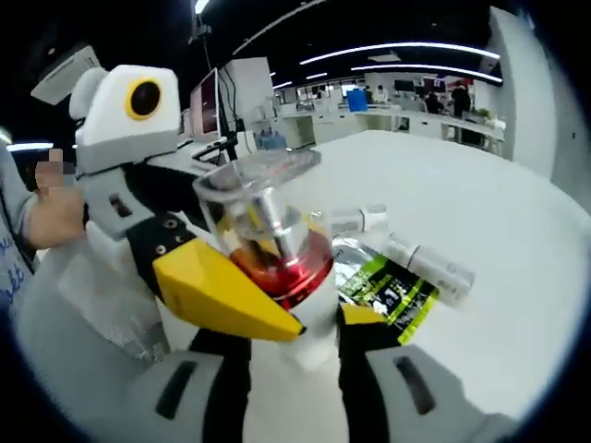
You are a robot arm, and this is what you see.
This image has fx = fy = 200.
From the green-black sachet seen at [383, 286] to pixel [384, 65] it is 21 ft.
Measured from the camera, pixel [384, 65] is 12 ft away.
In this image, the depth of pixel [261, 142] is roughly 12 ft.
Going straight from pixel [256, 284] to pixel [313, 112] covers 11 ft.
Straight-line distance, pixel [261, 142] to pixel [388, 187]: 12 ft.
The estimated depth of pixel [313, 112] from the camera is 9 ft.
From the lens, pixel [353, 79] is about 15 ft away.
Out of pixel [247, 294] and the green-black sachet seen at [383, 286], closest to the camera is pixel [247, 294].
